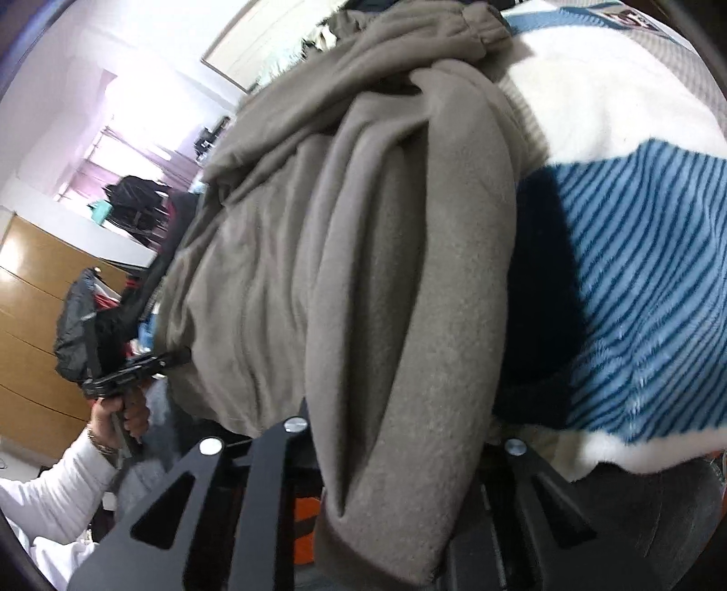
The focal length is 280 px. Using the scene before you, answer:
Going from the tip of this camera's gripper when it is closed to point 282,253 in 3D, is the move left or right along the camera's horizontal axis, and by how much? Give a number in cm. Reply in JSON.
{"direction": "left", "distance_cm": 5.8}

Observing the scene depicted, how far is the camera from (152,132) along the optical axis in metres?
2.888

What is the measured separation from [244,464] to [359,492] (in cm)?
3.5

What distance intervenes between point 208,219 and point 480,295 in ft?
1.209

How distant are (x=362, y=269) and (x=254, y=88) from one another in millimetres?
2179

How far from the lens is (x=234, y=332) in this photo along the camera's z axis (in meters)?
0.212

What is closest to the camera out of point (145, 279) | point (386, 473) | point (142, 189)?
point (386, 473)

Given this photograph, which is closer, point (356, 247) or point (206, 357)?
point (356, 247)

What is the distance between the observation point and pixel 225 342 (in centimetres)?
21.8

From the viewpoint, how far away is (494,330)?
67 mm

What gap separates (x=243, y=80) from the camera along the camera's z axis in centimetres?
144.6

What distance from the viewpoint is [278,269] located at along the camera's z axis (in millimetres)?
191

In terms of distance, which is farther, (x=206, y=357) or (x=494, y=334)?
(x=206, y=357)

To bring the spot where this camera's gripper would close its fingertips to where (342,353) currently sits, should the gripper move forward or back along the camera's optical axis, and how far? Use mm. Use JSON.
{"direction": "back", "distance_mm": 57}

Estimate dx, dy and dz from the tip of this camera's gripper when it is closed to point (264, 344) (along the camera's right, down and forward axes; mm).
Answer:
(-72, -7, 62)

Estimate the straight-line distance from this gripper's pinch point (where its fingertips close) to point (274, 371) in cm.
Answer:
8.7

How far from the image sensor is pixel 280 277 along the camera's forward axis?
187 millimetres

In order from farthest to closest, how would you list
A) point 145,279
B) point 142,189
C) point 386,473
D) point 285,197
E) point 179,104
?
point 142,189
point 179,104
point 145,279
point 285,197
point 386,473

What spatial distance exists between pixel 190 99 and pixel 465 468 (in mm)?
2762

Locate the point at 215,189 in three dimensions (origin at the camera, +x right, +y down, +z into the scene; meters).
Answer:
(-0.200, -0.154, 0.316)

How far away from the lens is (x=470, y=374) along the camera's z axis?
0.064 metres

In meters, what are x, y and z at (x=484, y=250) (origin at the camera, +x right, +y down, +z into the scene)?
(0.032, -0.014, 0.068)

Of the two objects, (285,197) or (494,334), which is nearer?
(494,334)

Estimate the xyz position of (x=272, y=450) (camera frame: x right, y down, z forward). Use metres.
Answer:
(-0.027, 0.044, 0.072)

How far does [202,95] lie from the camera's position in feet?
5.030

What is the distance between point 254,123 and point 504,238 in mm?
305

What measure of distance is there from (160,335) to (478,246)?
355mm
